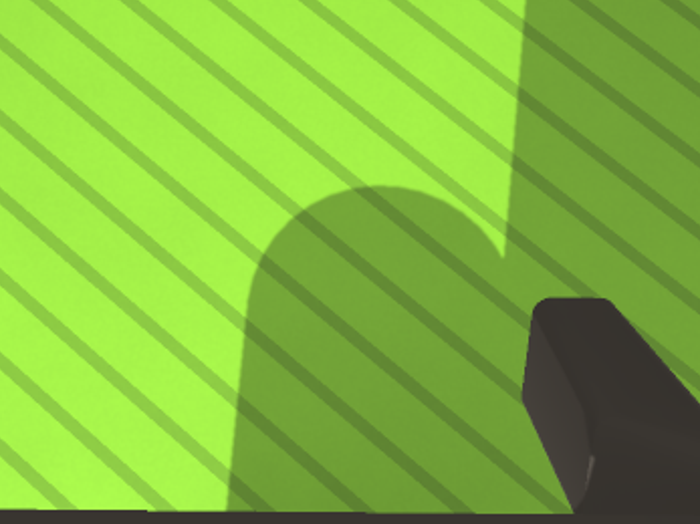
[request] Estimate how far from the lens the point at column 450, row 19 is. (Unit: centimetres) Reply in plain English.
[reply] In this image, the depth of the point at column 450, row 19 is roughly 17.2 centimetres.
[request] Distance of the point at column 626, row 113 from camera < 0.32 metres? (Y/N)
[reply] Y
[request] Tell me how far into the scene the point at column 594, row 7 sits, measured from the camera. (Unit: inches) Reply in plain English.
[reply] The estimated depth of the point at column 594, row 7 from the camera is 6.8 inches.
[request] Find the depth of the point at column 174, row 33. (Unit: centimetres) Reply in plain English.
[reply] The z-distance from the camera to the point at column 174, row 33 is 16.9 centimetres.
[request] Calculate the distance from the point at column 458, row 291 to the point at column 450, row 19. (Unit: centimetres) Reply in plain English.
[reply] The direct distance between the point at column 458, row 291 and the point at column 450, row 19 works out to 4.4 centimetres.
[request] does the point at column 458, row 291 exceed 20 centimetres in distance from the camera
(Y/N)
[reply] N
